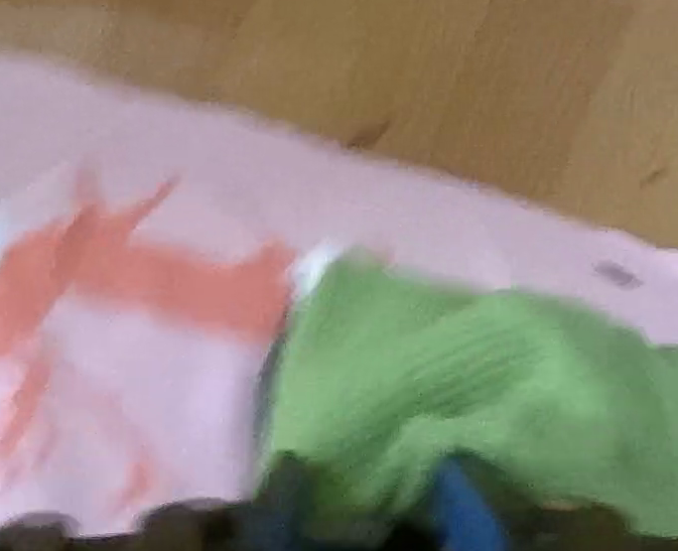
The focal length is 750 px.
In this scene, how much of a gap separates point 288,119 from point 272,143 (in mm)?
55

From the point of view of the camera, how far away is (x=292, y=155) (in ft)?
1.543

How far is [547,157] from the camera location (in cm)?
55.3

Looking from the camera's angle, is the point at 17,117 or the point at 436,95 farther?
the point at 436,95

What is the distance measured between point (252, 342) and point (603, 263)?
12.25 inches

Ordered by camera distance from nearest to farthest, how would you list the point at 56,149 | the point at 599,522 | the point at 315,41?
1. the point at 599,522
2. the point at 56,149
3. the point at 315,41

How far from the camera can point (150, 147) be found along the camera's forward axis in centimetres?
40.2

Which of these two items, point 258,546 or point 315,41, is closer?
point 258,546

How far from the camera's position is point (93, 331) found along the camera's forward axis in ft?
0.825

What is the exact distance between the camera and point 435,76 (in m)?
0.518

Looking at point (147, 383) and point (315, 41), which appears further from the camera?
point (315, 41)

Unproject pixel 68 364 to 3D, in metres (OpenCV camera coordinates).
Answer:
(-0.088, 0.028, 0.234)

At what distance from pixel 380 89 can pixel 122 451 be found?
0.369 meters

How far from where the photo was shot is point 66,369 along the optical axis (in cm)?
23.1

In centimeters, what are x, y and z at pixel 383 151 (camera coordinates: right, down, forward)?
(3.2, -8.9, 54.2)

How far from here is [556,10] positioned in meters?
0.501

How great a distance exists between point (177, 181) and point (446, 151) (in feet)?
0.773

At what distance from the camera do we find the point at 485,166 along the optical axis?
1.813ft

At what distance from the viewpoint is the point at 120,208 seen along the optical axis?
33.4 cm

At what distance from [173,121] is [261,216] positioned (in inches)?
4.63

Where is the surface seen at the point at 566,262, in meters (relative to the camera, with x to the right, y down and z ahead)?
(0.149, -0.009, 0.481)

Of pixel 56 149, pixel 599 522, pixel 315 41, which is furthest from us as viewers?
pixel 315 41
